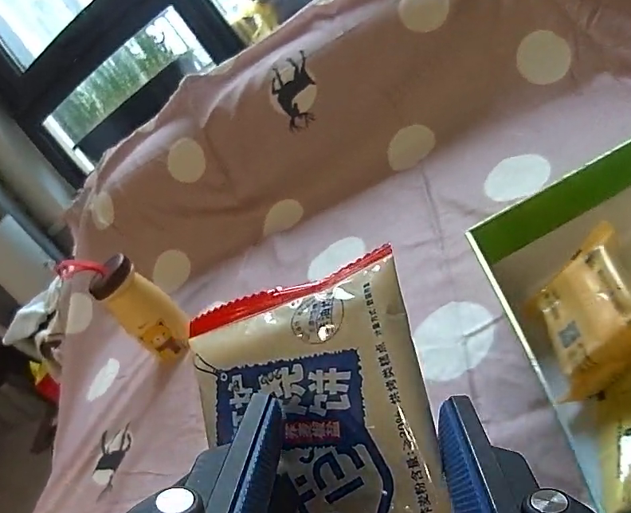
| the spot at (595,188) camera range | 28.8 cm |
| the spot at (109,391) distance to camera | 61.3 cm |
| the spot at (217,4) distance from viewpoint | 119.4 cm |
